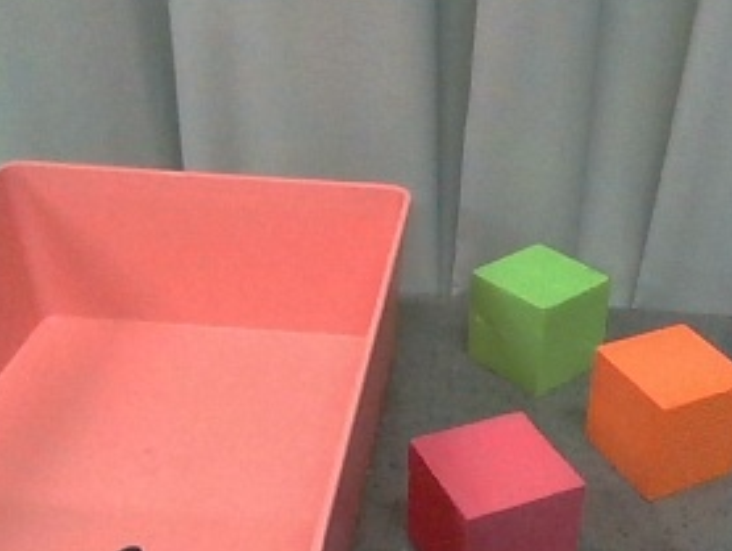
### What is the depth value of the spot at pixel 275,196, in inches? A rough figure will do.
25 in

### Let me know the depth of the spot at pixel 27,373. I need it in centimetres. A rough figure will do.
63 cm

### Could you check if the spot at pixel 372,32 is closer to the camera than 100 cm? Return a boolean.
true

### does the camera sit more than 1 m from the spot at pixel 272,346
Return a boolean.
false

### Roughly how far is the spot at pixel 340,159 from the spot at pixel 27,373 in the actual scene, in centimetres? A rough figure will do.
23 cm

